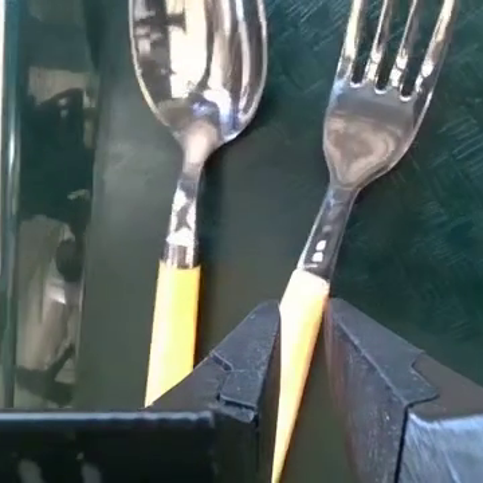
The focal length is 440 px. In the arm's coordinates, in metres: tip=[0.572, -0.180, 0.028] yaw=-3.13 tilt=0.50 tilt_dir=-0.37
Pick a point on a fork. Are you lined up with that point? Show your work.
Fork: at (374, 113)
Spot straight below the gripper: (322, 304)
Gap right in the picture ≈ 0.011 m
Gap up in the picture ≈ 0.050 m
Picture right, in the arm's axes = (cos(yaw), sin(yaw)) = (cos(-3.13), sin(-3.13)) = (-1.000, -0.012)
Picture up, in the arm's axes = (-sin(yaw), cos(yaw)) = (0.012, -1.000)
Move = gap right × picture right + gap up × picture up = 0.011 × (-1.000, -0.012) + 0.050 × (0.012, -1.000) = (-0.010, -0.050) m
Target = tip + move = (0.572, -0.180) + (-0.010, -0.050) = (0.562, -0.230) m
Length of the move = √((-0.010)² + (-0.050)²) = 0.051 m
Lined up (within 0.02 m)? 0.051 ≥ 0.02, so no
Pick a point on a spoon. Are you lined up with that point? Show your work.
Spoon: at (199, 38)
Spot straight below the gripper: (322, 304)
Gap right in the picture ≈ -0.035 m
Gap up in the picture ≈ 0.070 m
Picture right, in the arm's axes = (cos(yaw), sin(yaw)) = (cos(-3.13), sin(-3.13)) = (-1.000, -0.012)
Picture up, in the arm's axes = (-sin(yaw), cos(yaw)) = (0.012, -1.000)
Move = gap right × picture right + gap up × picture up = -0.035 × (-1.000, -0.012) + 0.070 × (0.012, -1.000) = (0.036, -0.070) m
Target = tip + move = (0.572, -0.180) + (0.036, -0.070) = (0.608, -0.250) m
Length of the move = √(0.036² + (-0.070)²) = 0.079 m
Lined up (within 0.02 m)? 0.079 ≥ 0.02, so no
